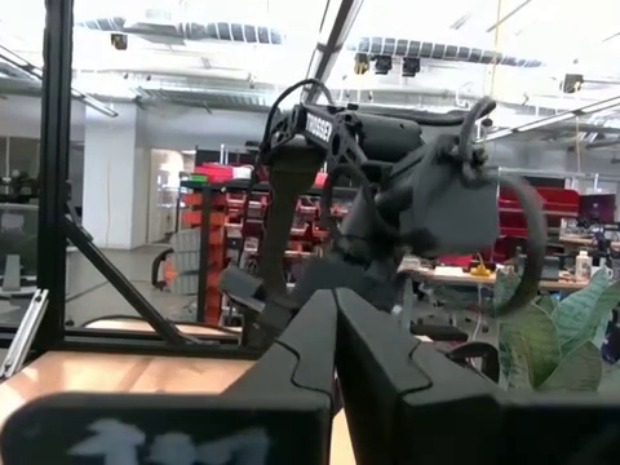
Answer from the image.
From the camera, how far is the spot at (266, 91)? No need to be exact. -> 4.7 meters
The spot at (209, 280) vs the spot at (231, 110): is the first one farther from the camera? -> no
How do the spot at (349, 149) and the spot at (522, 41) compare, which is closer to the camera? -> the spot at (349, 149)
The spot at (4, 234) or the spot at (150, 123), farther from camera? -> the spot at (150, 123)
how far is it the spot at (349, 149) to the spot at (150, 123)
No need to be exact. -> 5.0 meters
